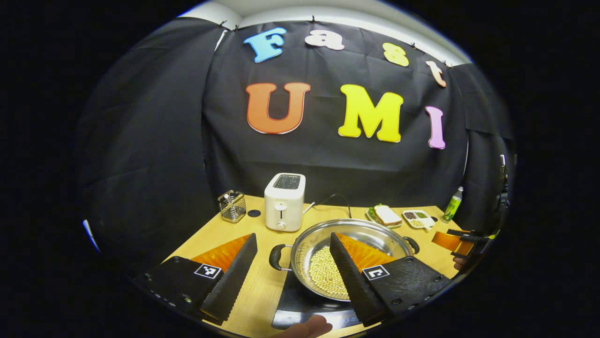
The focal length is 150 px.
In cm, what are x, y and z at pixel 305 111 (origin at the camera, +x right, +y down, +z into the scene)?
(3.5, -30.5, 62.8)

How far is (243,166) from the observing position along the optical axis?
70.1cm

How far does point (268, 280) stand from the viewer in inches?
9.61

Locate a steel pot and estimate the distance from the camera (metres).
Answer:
(324,241), 0.321 metres

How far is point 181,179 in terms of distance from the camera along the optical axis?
1.780 feet

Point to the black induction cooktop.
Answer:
(300, 305)

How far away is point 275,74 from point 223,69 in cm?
31.9

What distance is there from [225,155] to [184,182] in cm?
26.7

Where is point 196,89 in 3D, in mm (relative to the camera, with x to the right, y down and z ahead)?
(-509, -465, 512)

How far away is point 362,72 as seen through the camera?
0.535 metres

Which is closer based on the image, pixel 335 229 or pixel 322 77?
pixel 335 229

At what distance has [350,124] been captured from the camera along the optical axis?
2.069 ft

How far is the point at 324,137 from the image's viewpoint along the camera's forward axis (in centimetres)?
65.1

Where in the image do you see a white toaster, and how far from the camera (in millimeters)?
[284, 202], 410 millimeters

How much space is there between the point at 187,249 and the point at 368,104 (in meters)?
0.940

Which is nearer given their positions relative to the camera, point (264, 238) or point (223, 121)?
point (264, 238)

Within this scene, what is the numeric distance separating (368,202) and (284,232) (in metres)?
0.478

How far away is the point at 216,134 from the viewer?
0.654 m

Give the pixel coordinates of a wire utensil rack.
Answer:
(232, 205)

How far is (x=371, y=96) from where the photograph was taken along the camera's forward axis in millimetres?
577

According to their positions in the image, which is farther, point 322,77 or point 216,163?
point 216,163
